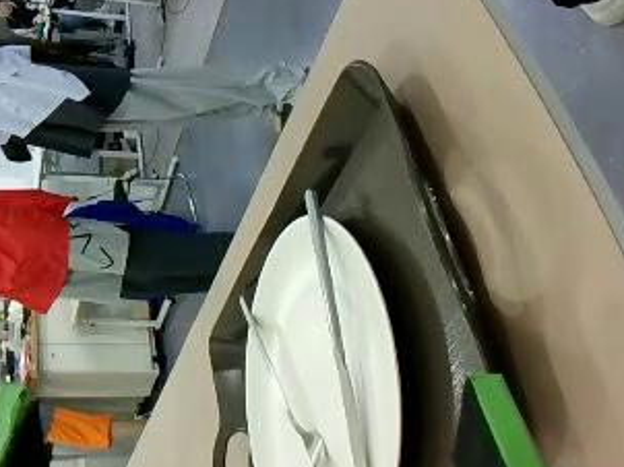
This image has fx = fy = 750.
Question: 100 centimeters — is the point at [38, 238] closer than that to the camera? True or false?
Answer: false

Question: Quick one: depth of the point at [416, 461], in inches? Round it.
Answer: 17 inches

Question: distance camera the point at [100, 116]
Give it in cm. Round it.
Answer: 248 centimeters

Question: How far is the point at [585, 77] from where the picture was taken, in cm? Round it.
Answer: 143 centimeters

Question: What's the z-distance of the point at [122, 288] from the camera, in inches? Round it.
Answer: 103 inches

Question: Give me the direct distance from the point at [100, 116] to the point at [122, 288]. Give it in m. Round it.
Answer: 0.61 meters

